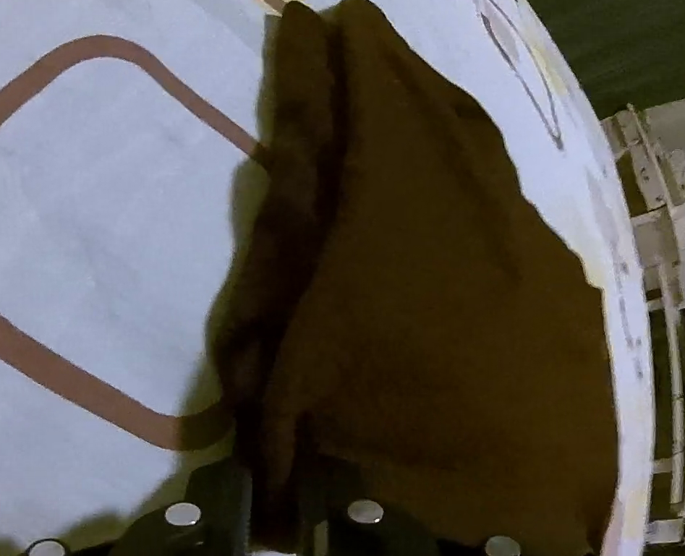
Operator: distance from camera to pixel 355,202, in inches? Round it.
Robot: 6 in.
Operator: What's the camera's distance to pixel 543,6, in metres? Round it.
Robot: 2.13 m.
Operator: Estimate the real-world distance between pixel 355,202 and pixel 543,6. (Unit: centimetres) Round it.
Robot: 286 cm.
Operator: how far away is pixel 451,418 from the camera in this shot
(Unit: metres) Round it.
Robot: 0.16 m.
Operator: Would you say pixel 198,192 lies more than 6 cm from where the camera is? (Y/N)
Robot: Y.
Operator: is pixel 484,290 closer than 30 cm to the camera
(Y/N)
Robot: Y.
